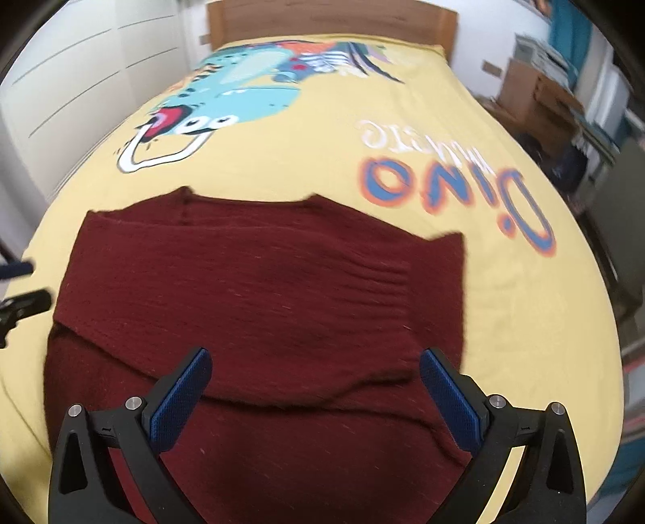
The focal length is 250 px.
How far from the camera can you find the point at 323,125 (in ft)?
1.307

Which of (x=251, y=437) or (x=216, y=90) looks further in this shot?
(x=216, y=90)

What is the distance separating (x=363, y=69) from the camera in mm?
715

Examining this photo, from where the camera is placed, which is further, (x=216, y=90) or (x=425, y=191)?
(x=216, y=90)

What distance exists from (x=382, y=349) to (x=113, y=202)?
1.510 ft

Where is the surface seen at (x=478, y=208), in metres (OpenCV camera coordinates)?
(0.219, -0.092, 0.285)

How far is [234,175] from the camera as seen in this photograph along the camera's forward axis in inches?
12.27

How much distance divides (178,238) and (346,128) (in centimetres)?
33.5

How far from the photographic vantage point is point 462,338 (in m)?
0.182

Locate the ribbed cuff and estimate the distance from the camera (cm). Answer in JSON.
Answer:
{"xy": [382, 279], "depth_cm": 21.1}

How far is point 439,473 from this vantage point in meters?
0.135

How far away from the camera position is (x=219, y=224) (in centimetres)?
25.6

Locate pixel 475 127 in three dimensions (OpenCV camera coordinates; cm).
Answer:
(42.2, -40.0, 48.8)

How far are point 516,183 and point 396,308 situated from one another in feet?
1.364

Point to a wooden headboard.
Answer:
(331, 19)

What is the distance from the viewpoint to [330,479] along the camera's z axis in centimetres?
13.9

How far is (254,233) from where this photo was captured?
241 millimetres

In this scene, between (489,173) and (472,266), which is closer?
(472,266)

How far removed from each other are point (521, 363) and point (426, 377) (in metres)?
0.185

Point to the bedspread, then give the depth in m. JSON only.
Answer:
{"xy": [402, 100], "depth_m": 0.525}
